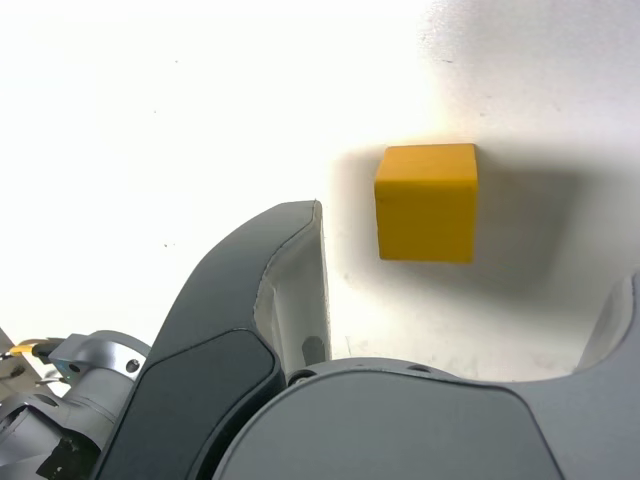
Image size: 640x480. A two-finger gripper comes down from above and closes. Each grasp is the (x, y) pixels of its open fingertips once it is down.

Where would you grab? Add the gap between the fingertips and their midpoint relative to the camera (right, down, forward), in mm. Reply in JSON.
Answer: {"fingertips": [[362, 192], [499, 190]], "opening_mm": 63, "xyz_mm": [53, -23, 187]}

